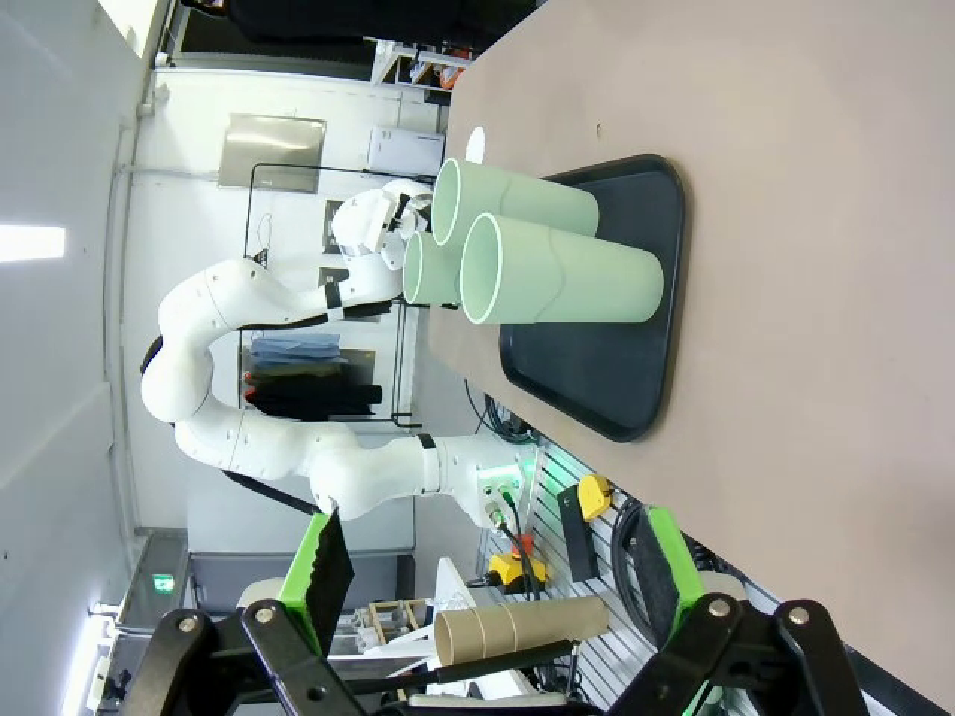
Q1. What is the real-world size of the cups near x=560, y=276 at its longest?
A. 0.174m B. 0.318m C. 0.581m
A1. A

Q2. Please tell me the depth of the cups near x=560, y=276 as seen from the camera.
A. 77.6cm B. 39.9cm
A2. B

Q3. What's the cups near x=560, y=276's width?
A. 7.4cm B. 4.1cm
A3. A

